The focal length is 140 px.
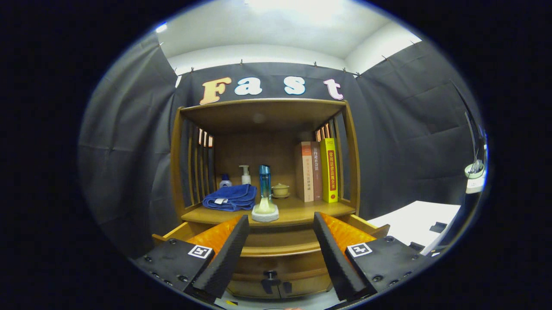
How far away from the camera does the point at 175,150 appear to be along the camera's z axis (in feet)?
1.206

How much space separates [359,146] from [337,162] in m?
0.921

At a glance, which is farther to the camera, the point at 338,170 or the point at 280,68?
the point at 280,68

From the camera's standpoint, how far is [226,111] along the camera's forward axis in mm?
457

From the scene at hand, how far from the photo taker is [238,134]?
774 mm

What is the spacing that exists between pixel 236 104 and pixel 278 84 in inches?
44.64

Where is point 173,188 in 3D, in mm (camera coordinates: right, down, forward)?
(-331, 100, 342)

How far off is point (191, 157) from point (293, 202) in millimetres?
471

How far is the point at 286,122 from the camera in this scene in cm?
62.5

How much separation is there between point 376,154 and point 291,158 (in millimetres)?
1066

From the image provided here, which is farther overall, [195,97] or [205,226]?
[195,97]

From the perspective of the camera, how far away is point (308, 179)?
57.8cm

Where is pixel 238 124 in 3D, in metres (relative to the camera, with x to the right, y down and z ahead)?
(-0.190, -0.188, 0.609)

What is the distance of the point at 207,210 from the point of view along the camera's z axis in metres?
0.447

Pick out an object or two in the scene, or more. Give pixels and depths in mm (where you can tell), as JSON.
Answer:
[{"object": "small lidded cup", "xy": [280, 190], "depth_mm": 660}, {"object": "dark knob", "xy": [270, 274]}, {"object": "tall blue bottle", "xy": [265, 180], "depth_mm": 695}, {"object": "pump bottle", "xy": [245, 174], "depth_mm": 712}, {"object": "drawer", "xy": [276, 243]}, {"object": "folded blue towel", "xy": [231, 197], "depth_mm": 488}]

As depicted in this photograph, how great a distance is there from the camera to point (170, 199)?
34.73 inches

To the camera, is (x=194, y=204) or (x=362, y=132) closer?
(x=194, y=204)

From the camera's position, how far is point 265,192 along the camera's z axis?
0.691m
